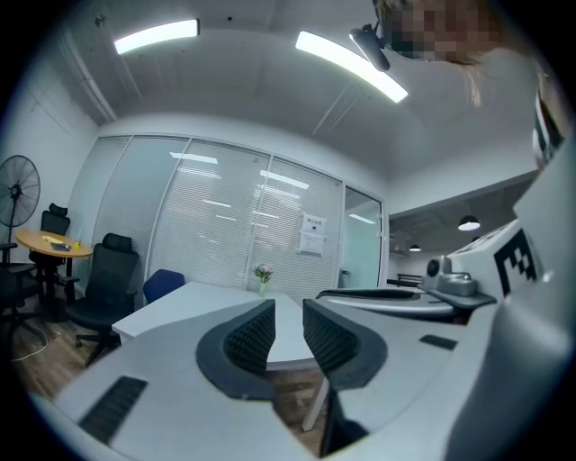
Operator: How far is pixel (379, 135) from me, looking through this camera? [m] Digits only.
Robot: 1.96
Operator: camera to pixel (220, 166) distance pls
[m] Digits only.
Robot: 1.41
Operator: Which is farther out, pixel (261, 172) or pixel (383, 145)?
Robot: pixel (383, 145)
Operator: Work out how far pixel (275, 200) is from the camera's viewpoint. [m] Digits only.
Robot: 1.55
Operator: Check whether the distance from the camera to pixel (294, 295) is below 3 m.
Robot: Yes
